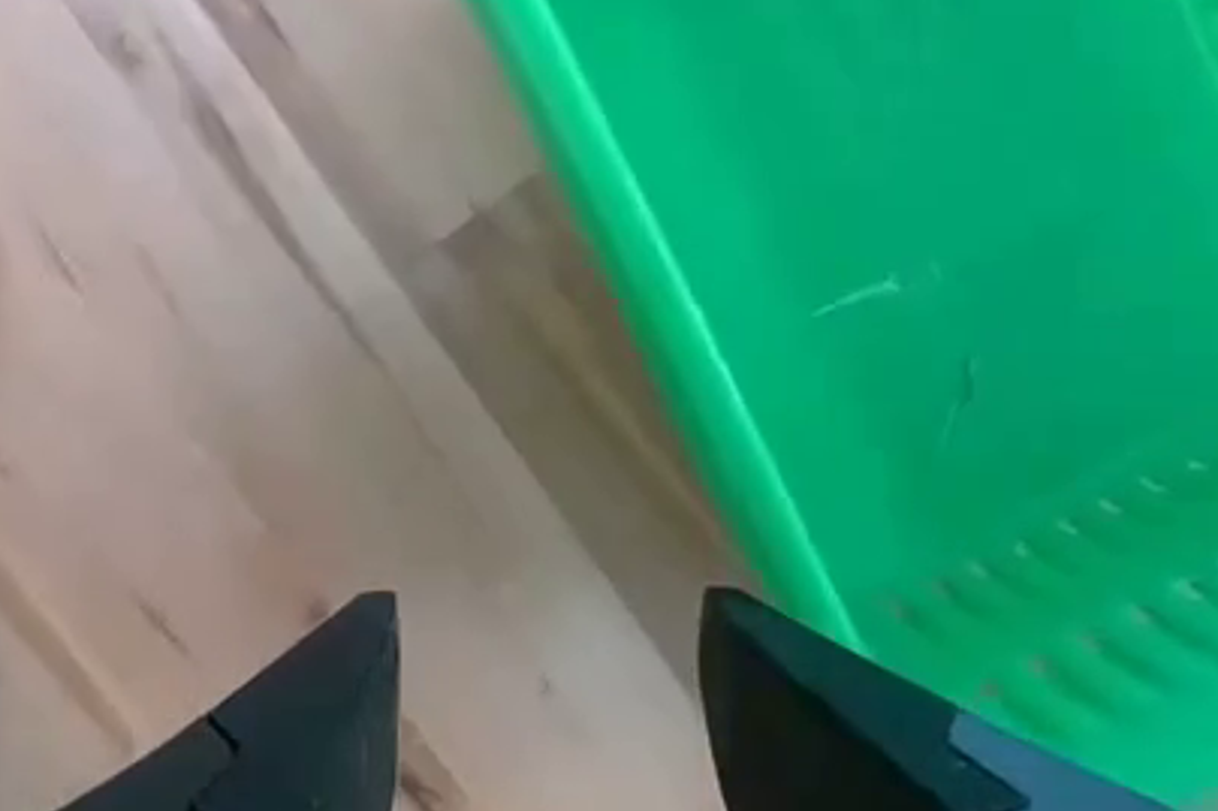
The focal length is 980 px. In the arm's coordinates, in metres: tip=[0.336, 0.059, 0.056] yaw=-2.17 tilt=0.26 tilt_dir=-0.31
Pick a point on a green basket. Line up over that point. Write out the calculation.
Green basket: at (987, 158)
Where the gripper would land: (552, 529)
Error right in the picture: about 0.072 m
Error up in the picture: about 0.065 m
Picture right, in the arm's axes = (cos(yaw), sin(yaw)) = (cos(-2.17), sin(-2.17)) = (-0.564, -0.826)
Picture up, in the arm's axes = (-sin(yaw), cos(yaw)) = (0.826, -0.564)
Move = error right * picture right + error up * picture up = 0.072 * (-0.564, -0.826) + 0.065 * (0.826, -0.564) = (0.013, -0.096) m
Goal = tip + move = (0.336, 0.059) + (0.013, -0.096) = (0.349, -0.037) m
Length of the move = sqrt(0.013^2 + (-0.096)^2) = 0.097 m
Lined up before moving (within 0.02 m)? 0.097 >= 0.02, so no
